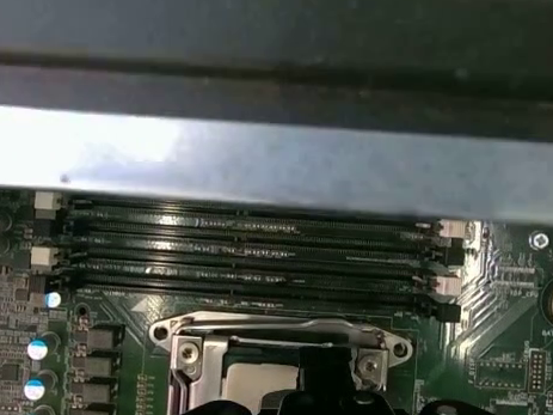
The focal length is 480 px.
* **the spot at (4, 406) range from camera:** 192 millimetres
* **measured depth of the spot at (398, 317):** 185 millimetres
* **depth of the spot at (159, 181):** 39 millimetres
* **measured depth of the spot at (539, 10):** 36 millimetres
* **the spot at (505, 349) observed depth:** 184 millimetres
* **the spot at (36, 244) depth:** 177 millimetres
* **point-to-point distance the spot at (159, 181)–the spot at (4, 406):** 198 millimetres
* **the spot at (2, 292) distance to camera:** 192 millimetres
